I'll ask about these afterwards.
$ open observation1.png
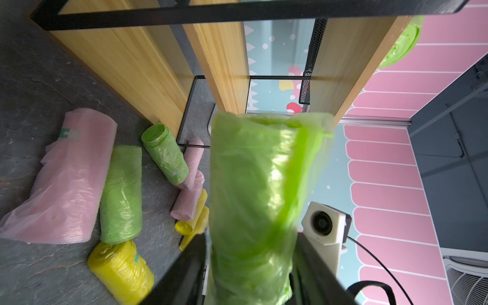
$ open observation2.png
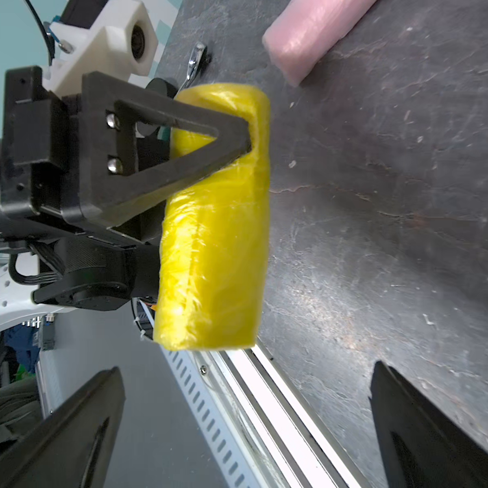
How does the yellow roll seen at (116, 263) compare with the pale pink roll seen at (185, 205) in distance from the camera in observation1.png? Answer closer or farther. Closer
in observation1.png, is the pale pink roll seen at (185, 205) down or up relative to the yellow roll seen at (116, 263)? Up
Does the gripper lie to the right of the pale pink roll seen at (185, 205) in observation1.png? Yep
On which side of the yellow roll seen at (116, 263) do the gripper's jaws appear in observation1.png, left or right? Right
